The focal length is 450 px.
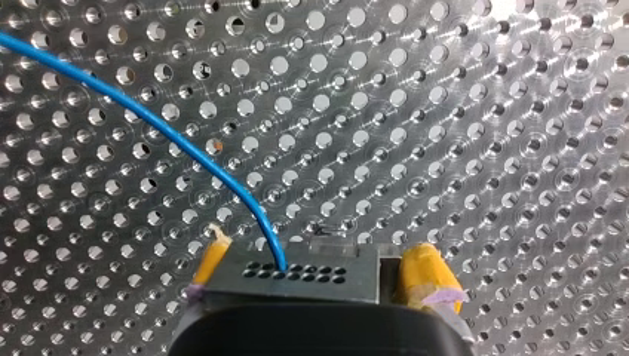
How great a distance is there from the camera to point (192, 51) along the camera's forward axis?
0.227m

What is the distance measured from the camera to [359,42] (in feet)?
0.733

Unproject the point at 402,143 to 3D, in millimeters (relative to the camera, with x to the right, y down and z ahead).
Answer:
(46, -25, 240)

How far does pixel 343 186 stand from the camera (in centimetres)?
24.9

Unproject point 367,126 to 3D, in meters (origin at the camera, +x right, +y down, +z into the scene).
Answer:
(0.027, -0.034, 0.237)

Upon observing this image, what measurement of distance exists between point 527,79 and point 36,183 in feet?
0.891

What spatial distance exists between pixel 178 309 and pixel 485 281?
0.188 metres

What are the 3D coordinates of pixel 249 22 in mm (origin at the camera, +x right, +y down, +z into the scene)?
(-33, -83, 222)

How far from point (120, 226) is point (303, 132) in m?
0.121

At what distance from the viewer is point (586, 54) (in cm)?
22.2

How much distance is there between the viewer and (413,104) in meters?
0.233

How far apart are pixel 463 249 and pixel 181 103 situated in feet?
0.583

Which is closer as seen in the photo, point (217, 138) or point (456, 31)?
point (456, 31)

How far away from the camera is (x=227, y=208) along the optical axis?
255mm

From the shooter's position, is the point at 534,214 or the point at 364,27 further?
the point at 534,214

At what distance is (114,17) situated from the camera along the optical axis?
22.3 centimetres

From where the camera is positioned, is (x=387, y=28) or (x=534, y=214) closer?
(x=387, y=28)

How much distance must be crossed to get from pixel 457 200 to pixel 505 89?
0.208ft

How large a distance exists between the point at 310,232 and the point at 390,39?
0.113 metres

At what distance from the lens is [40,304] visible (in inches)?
11.08

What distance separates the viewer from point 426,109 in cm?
23.3
